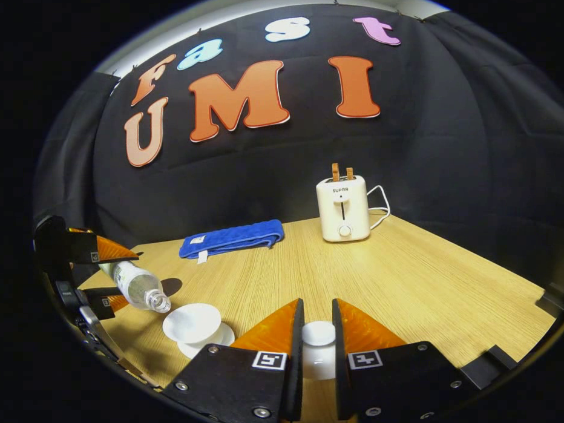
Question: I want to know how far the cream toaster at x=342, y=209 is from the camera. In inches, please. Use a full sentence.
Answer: The z-distance from the camera to the cream toaster at x=342, y=209 is 18.8 in.

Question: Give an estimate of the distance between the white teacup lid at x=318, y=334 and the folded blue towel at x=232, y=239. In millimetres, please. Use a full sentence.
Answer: Measured in 3D, the distance from the white teacup lid at x=318, y=334 to the folded blue towel at x=232, y=239 is 569 mm.

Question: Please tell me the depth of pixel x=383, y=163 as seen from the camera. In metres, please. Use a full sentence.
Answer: Along the camera's viewing axis, pixel x=383, y=163 is 0.684 m out.

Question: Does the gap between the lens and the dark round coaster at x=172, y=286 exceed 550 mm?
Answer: No.

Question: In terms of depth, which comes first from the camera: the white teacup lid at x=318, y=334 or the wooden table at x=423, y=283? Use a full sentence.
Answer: Of the white teacup lid at x=318, y=334 and the wooden table at x=423, y=283, the shallower in depth is the white teacup lid.

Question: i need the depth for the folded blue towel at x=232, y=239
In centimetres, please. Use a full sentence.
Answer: From the lens, the folded blue towel at x=232, y=239 is about 63.4 cm away.

